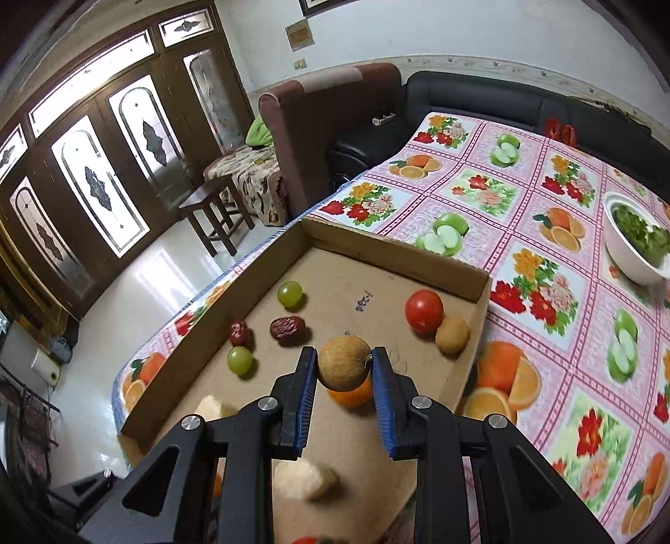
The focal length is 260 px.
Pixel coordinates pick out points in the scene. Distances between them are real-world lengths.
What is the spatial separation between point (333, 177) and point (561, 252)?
4.300 ft

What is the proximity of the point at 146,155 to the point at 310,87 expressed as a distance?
2144 mm

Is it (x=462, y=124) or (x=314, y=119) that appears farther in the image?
(x=314, y=119)

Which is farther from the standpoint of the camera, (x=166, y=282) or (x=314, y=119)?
(x=166, y=282)

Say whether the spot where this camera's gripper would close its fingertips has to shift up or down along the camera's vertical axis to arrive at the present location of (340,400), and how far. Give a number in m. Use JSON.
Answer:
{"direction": "down", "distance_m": 0.038}

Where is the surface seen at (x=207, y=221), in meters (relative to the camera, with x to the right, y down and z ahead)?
(-1.218, -0.600, 2.061)

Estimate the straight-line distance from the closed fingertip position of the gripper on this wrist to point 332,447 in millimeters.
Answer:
80

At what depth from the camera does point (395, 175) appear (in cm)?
36.3

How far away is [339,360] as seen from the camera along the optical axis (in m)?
0.111

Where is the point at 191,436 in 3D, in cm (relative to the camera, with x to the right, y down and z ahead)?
(-4.5, 4.4, 5.8)

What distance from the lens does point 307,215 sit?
1.138 ft

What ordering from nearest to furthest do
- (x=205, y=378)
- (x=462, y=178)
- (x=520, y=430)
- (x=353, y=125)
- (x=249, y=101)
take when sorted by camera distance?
(x=520, y=430) < (x=205, y=378) < (x=462, y=178) < (x=353, y=125) < (x=249, y=101)

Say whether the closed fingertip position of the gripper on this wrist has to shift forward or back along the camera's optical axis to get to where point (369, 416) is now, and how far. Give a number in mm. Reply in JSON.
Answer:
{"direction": "forward", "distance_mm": 37}

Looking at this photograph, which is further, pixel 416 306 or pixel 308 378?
pixel 416 306

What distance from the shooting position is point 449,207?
0.296 metres

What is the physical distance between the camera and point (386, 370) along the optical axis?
0.329 feet

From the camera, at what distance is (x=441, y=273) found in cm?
21.3

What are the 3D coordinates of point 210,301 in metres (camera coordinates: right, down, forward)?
(-0.154, 0.016, 0.274)

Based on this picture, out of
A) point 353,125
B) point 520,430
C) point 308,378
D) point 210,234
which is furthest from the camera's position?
point 210,234

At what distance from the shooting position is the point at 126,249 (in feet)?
6.952

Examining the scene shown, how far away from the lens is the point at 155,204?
221.0cm

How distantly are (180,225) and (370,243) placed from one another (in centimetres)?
287.7

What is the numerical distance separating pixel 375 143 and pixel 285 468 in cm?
132.5

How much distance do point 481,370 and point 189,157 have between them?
3.190 meters

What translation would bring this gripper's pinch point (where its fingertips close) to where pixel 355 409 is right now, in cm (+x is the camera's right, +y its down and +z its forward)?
(0.8, 5.1, 4.3)

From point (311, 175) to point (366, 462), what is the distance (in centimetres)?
137.5

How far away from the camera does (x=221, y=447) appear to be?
0.064m
